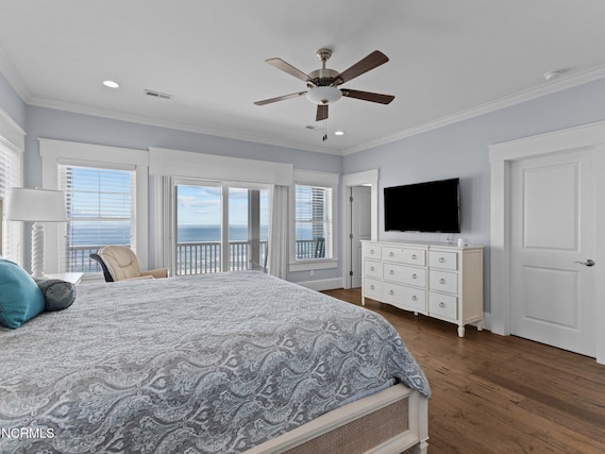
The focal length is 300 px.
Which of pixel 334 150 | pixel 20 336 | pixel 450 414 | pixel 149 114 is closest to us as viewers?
pixel 20 336

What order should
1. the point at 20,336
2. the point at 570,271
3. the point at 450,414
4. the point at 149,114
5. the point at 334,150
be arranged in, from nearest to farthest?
the point at 20,336, the point at 450,414, the point at 570,271, the point at 149,114, the point at 334,150

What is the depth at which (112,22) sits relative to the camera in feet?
7.05

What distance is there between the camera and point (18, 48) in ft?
8.07

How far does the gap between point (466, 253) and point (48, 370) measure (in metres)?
3.71

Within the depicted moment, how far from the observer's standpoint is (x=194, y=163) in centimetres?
439

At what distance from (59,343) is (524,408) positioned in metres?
2.80

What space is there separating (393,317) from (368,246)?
3.65ft

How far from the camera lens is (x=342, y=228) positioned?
590 centimetres

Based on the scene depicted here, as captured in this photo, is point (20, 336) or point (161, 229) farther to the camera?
point (161, 229)

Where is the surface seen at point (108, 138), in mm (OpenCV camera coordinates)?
(-2508, -1142, 3859)

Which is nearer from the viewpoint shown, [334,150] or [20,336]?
[20,336]

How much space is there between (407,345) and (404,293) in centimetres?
101

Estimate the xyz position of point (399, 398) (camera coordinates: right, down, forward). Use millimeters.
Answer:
(504, 896, 1581)

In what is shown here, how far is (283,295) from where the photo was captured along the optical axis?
205 cm

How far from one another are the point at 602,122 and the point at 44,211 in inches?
199

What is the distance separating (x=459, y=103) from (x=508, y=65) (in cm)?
87

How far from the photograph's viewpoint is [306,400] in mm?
1338

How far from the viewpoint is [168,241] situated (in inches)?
167

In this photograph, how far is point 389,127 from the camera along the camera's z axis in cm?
450

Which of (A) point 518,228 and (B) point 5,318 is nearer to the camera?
(B) point 5,318

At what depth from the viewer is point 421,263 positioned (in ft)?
12.8

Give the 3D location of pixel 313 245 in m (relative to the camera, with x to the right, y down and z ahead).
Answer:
(0.20, 0.35, 5.76)
